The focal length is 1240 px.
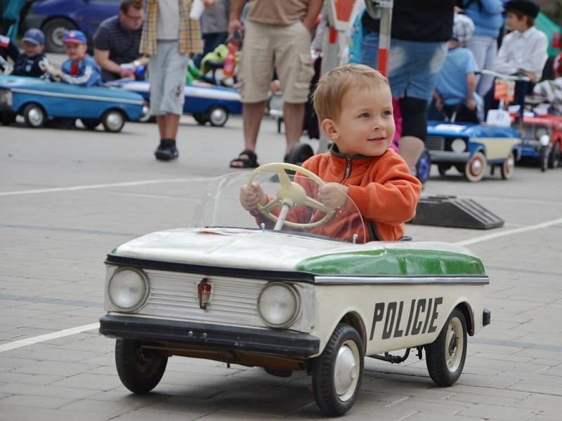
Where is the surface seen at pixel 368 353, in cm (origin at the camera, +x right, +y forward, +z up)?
(30, 430, -49)

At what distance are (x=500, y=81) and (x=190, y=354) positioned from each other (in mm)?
12111

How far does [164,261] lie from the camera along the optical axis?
4.02m

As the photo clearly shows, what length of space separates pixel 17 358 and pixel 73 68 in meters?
13.3

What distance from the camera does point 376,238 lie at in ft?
15.6

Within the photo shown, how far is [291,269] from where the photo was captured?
12.8 feet

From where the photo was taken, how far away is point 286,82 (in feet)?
41.1

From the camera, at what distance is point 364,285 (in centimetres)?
420

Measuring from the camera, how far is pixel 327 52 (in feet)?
36.4

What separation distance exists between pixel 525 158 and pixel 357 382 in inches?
542

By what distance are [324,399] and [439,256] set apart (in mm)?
1021

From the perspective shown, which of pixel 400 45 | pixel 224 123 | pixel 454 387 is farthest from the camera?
pixel 224 123

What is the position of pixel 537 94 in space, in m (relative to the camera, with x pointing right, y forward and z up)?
(3.75, 18.22, 1.70)

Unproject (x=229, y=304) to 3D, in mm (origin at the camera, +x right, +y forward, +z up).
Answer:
(-164, 3947, -300)

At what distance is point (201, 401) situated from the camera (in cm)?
424

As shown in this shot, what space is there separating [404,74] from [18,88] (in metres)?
8.26

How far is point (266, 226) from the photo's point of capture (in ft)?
15.0

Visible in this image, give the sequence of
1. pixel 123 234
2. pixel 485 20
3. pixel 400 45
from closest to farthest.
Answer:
pixel 123 234 < pixel 400 45 < pixel 485 20

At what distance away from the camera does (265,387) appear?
457cm

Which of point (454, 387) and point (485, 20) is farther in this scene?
point (485, 20)

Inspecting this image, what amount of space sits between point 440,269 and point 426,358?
0.36 metres

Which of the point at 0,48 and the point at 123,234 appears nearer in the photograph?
the point at 123,234

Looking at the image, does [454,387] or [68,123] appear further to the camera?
[68,123]
